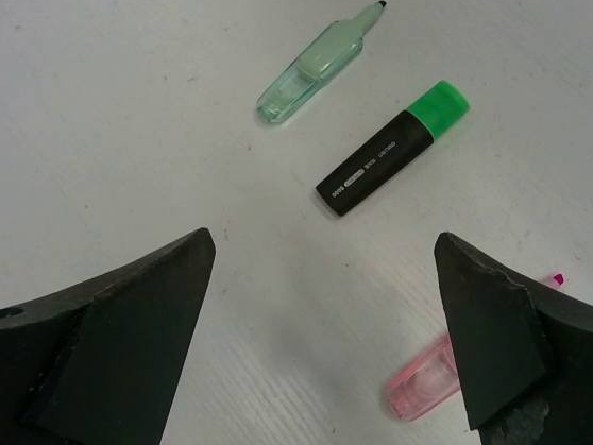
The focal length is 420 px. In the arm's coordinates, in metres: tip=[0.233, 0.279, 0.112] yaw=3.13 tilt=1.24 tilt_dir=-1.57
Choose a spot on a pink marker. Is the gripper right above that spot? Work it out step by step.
Pink marker: pixel (428, 381)
Spot straight below the gripper: (336, 281)
Offset right in the image ≈ 0.049 m
Offset up in the image ≈ -0.052 m
Image right, in the arm's axes = (cos(yaw), sin(yaw)) = (cos(3.13), sin(3.13)) = (-1.000, 0.012)
Image up, in the arm's axes = (-sin(yaw), cos(yaw)) = (-0.012, -1.000)
Move = offset right · image right + offset up · image up = 0.049 · (-1.000, 0.012) + (-0.052) · (-0.012, -1.000) = (-0.048, 0.053) m
New position = tip + move = (0.233, 0.279) + (-0.048, 0.053) = (0.185, 0.332) m
Distance to move = √((-0.048)² + 0.053²) = 0.072 m
Lined up (within 0.02 m)? 0.072 ≥ 0.02, so no
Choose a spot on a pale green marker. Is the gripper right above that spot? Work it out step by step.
Pale green marker: pixel (338, 44)
Spot straight below the gripper: (336, 281)
Offset right in the image ≈ 0.001 m
Offset up in the image ≈ 0.150 m
Image right, in the arm's axes = (cos(yaw), sin(yaw)) = (cos(3.13), sin(3.13)) = (-1.000, 0.012)
Image up, in the arm's axes = (-sin(yaw), cos(yaw)) = (-0.012, -1.000)
Move = offset right · image right + offset up · image up = 0.001 · (-1.000, 0.012) + 0.150 · (-0.012, -1.000) = (-0.003, -0.150) m
New position = tip + move = (0.233, 0.279) + (-0.003, -0.150) = (0.230, 0.129) m
Distance to move = √((-0.003)² + (-0.150)²) = 0.150 m
Lined up (within 0.02 m)? 0.150 ≥ 0.02, so no
